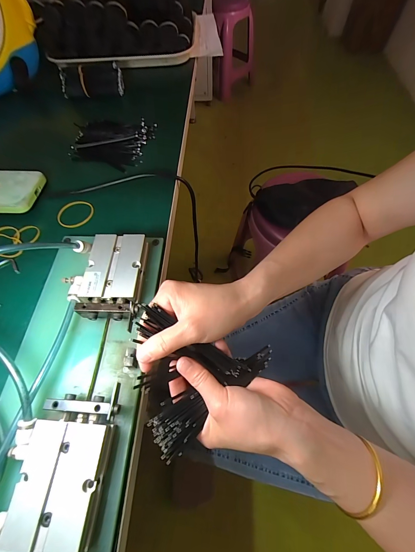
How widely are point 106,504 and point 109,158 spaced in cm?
39.7

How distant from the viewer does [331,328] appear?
0.39m

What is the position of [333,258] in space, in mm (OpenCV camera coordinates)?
(149, -21, 303)

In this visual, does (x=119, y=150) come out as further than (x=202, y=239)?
No

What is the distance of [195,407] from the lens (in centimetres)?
22.0

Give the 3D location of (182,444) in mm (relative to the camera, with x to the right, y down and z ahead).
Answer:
(-21, 138, 210)

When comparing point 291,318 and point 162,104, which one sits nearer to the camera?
point 291,318

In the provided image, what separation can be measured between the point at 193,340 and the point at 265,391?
7.8 centimetres

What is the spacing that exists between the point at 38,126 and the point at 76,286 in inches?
18.82

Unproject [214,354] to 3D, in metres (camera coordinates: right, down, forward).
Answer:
(0.006, 0.070, 0.228)

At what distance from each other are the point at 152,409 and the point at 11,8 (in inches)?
26.09

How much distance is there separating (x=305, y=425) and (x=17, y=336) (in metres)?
0.28

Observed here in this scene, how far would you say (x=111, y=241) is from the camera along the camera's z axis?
0.27m

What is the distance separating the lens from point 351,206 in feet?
1.00

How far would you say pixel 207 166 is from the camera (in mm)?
1305

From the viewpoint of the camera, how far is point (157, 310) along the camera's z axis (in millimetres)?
222

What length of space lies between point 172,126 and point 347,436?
697mm

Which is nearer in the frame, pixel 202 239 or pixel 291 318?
pixel 291 318

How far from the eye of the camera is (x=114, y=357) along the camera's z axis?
235mm

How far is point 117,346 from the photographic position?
0.789 feet

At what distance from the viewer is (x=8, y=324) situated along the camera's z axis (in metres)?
0.26

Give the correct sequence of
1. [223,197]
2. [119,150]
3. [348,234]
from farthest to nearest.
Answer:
[223,197], [119,150], [348,234]

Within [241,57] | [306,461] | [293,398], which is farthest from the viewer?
[241,57]
